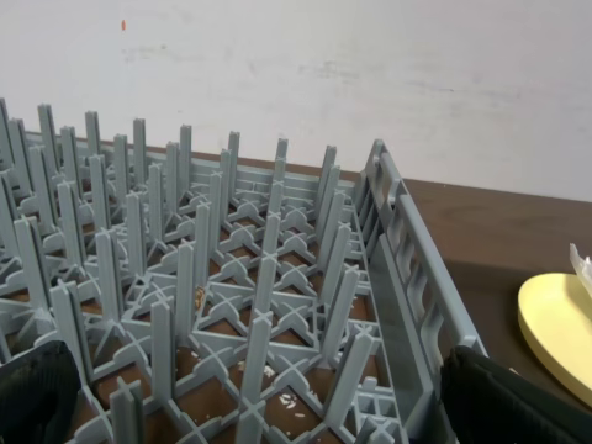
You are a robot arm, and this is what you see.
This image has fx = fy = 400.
left/right shift for the yellow plate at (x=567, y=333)	0.271 m to the right.
the yellow plate offset from the gripper tips along pointing direction	0.200 m.
